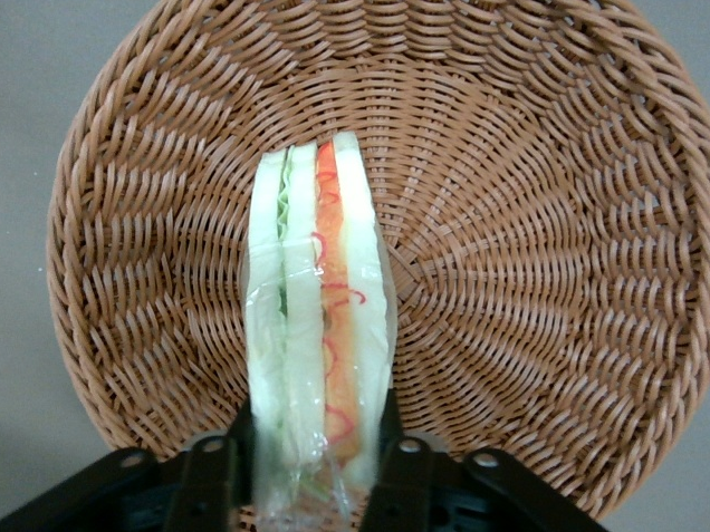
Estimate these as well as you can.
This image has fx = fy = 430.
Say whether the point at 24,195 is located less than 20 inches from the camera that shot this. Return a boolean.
true
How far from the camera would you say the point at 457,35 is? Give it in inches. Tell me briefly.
The point at 457,35 appears at a camera distance of 7.7 inches.
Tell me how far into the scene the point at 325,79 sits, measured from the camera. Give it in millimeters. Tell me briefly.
Measured from the camera, the point at 325,79 is 214 millimeters away.
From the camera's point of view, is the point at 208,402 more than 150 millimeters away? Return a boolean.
true
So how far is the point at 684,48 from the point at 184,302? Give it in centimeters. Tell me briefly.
Going straight from the point at 684,48 to the point at 184,302 covers 28.9 centimeters.
